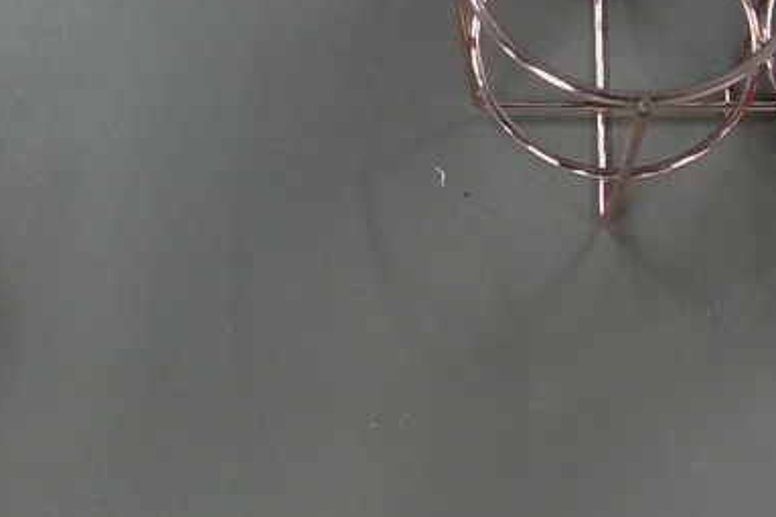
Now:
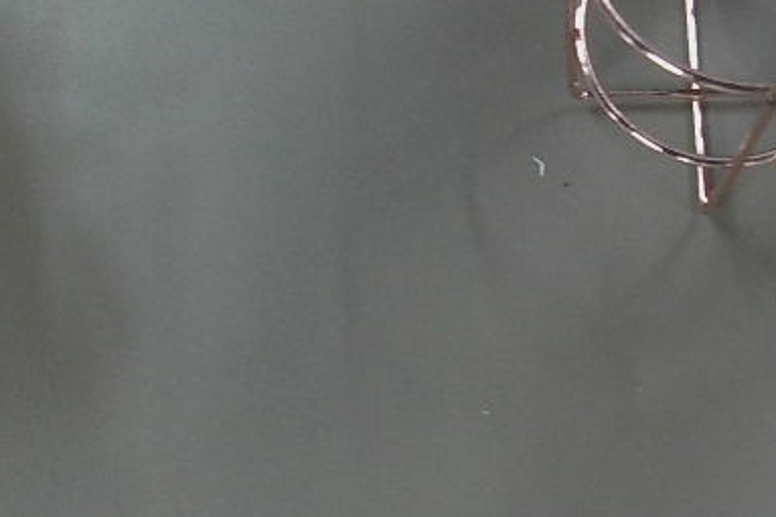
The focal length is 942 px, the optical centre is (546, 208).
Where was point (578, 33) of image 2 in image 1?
[474, 42]
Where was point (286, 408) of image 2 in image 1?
[171, 416]
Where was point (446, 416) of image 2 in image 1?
[336, 427]
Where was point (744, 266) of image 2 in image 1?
[643, 280]
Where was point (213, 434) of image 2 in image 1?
[94, 442]
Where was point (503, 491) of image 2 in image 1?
[391, 504]
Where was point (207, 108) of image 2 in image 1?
[104, 108]
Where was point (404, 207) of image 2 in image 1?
[302, 214]
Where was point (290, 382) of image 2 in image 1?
[177, 389]
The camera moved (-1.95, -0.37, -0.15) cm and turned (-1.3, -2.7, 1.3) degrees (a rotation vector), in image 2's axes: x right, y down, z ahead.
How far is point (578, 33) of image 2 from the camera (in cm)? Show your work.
Same point in image 1: (474, 42)
Lens distortion: small
With the camera's turn undone = (474, 42) rotated by (1.3, 2.7, -1.3) degrees = (514, 22)
Shift in x = 514 - 578 = -64 px
Pixels from centre = 514 - 546 = -32 px
Depth = (focal length × move right - pixels from centre × move ahead) / shift = (942 × (-1.95) - (-32) × (-0.15)) / (-64) = (-1836.9 - 4.8) / (-64) = -1841.7 / (-64) = 28.8 cm
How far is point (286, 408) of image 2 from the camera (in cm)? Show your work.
Same point in image 1: (171, 416)
Lens distortion: small
With the camera's turn undone = (171, 416) rotated by (1.3, 2.7, -1.3) degrees = (228, 398)
Shift in x = 228 - 286 = -58 px
Pixels from centre = 228 - 546 = -318 px
Depth = (focal length × move right - pixels from centre × move ahead) / shift = (942 × (-1.95) - (-318) × (-0.15)) / (-58) = (-1836.9 - 47.7) / (-58) = -1884.6 / (-58) = 32.5 cm
